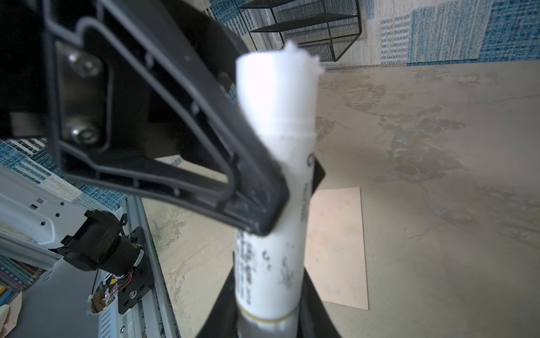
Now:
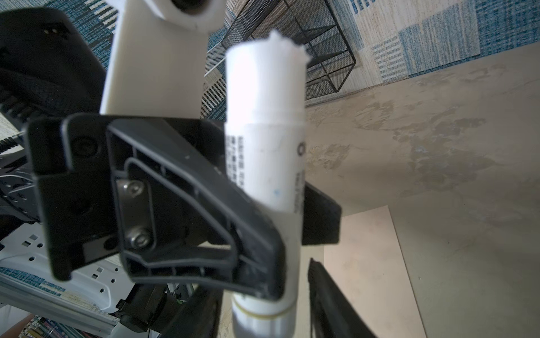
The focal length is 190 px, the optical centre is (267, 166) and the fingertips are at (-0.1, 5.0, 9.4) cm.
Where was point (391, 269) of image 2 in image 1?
[351, 245]
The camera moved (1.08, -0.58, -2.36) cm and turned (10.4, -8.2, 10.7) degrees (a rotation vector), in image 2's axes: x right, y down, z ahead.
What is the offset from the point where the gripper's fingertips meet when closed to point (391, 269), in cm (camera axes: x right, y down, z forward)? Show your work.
Same point in image 1: (351, 245)
Lens distortion: small, but non-square pixels can throw off triangulation
Depth by eye ≈ 24.7 cm
Right of the camera ≈ 16.3 cm
Down from the camera ≈ 12.5 cm
Offset = (right, down, depth) - fingertips = (16.3, 12.5, 24.7) - (-0.1, 5.0, 9.4) = (16.4, 7.5, 15.3) cm
Between the fingers? no
